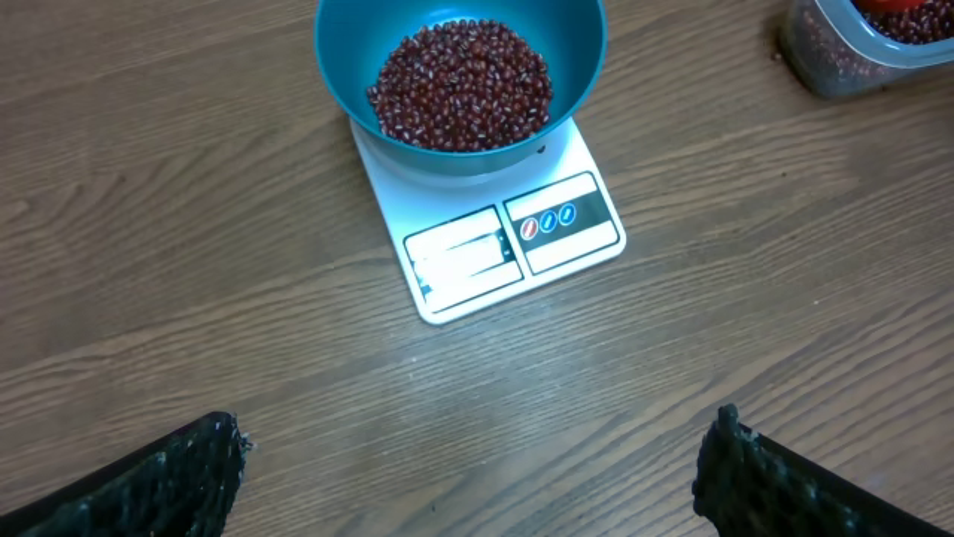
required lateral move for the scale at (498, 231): right
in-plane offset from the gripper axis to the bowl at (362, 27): 2.9 inches left, 3.0 inches up
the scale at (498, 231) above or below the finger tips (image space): above
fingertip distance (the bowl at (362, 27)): 11.7 inches
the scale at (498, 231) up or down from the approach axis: down
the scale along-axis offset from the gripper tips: 9.3 inches
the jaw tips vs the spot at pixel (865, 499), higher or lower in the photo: higher
